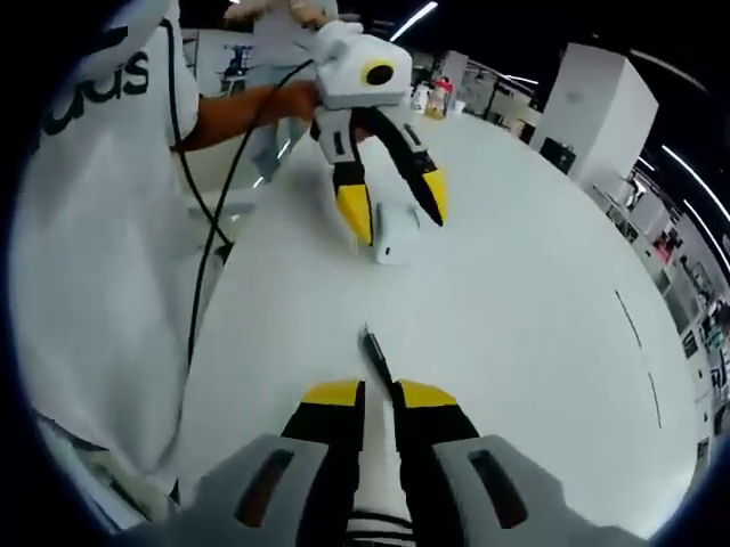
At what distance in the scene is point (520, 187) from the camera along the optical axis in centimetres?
45.4

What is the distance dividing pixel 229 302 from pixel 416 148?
0.202 m

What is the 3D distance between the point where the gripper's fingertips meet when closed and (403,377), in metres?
0.018

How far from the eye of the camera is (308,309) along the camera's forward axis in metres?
0.162

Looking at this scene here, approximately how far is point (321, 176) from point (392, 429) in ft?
0.952

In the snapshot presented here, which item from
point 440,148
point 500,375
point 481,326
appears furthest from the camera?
point 440,148

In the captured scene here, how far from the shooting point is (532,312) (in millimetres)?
203

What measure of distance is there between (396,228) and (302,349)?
110 millimetres

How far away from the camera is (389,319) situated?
0.559ft

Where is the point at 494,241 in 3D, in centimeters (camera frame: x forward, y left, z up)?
(26.8, -14.1, 4.4)

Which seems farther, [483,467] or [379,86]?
[379,86]

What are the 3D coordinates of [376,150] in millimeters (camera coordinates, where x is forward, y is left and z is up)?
(387, 4, 225)

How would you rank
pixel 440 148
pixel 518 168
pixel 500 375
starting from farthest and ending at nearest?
pixel 518 168 → pixel 440 148 → pixel 500 375

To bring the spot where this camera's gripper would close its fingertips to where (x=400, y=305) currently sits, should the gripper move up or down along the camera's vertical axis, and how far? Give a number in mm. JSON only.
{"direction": "up", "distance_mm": 34}

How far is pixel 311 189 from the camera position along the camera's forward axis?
0.863 feet

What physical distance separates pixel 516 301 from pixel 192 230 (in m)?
0.450

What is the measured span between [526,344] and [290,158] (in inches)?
14.93

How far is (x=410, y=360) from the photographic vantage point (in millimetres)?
152

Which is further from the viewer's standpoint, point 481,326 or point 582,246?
point 582,246

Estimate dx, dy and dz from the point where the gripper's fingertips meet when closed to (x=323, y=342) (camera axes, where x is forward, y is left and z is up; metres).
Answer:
(0.021, 0.047, 0.013)

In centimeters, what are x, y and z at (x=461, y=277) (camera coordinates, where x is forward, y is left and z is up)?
(21.4, -7.6, 0.0)

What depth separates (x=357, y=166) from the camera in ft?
0.586

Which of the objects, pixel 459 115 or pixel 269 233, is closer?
pixel 269 233

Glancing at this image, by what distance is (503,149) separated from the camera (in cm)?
72.8

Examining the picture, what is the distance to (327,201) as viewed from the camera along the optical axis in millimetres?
252

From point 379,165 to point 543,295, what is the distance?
29.1 cm

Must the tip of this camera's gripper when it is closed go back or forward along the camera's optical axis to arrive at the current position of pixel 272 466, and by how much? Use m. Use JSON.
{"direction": "back", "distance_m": 0.080}
